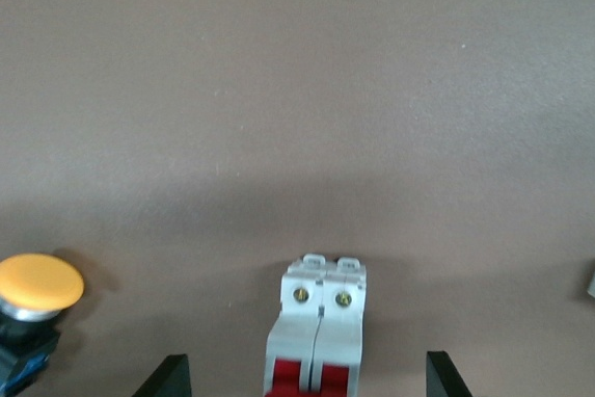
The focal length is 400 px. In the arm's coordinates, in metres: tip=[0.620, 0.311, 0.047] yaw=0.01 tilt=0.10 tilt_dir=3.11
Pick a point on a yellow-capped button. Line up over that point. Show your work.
Yellow-capped button: at (33, 295)
Going straight down, the gripper lands at: (308, 360)
Error right in the picture ~ -0.135 m
Error up in the picture ~ 0.019 m
Picture right, in the arm's axes = (cos(yaw), sin(yaw)) = (cos(0.01), sin(0.01)) = (1.000, 0.010)
Picture up, in the arm's axes = (-sin(yaw), cos(yaw)) = (-0.010, 1.000)
Move = error right * picture right + error up * picture up = -0.135 * (1.000, 0.010) + 0.019 * (-0.010, 1.000) = (-0.135, 0.018) m
Goal = tip + move = (0.620, 0.311) + (-0.135, 0.018) = (0.485, 0.329) m
Length of the move = sqrt((-0.135)**2 + 0.018**2) = 0.136 m
Lined up before the move (within 0.02 m)? 0.136 >= 0.02, so no
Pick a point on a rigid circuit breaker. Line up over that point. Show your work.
Rigid circuit breaker: at (314, 362)
Going straight down, the gripper lands at: (308, 360)
Error right in the picture ~ 0.005 m
Error up in the picture ~ 0.007 m
Picture right, in the arm's axes = (cos(yaw), sin(yaw)) = (cos(0.01), sin(0.01)) = (1.000, 0.010)
Picture up, in the arm's axes = (-sin(yaw), cos(yaw)) = (-0.010, 1.000)
Move = error right * picture right + error up * picture up = 0.005 * (1.000, 0.010) + 0.007 * (-0.010, 1.000) = (0.005, 0.007) m
Goal = tip + move = (0.620, 0.311) + (0.005, 0.007) = (0.625, 0.318) m
Length of the move = sqrt(0.005**2 + 0.007**2) = 0.009 m
Lined up before the move (within 0.02 m)? 0.009 < 0.02, so yes
